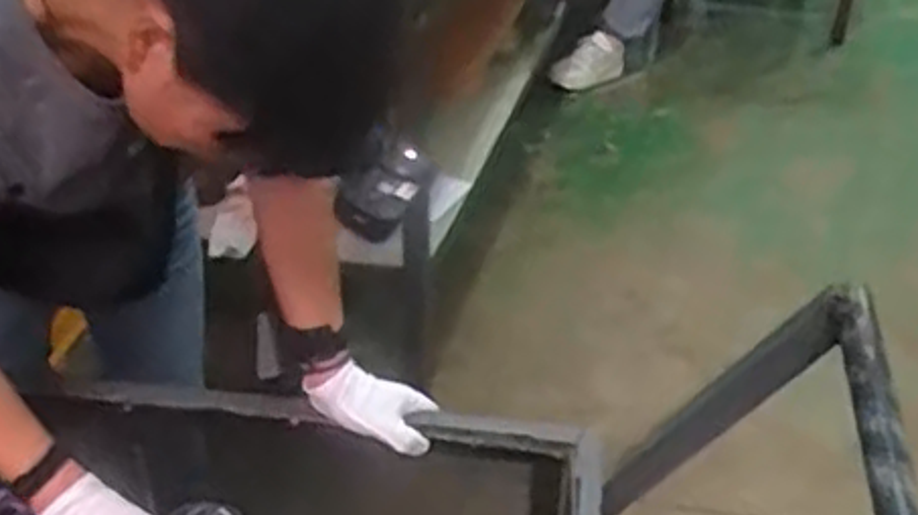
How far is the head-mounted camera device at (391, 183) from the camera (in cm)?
85.7
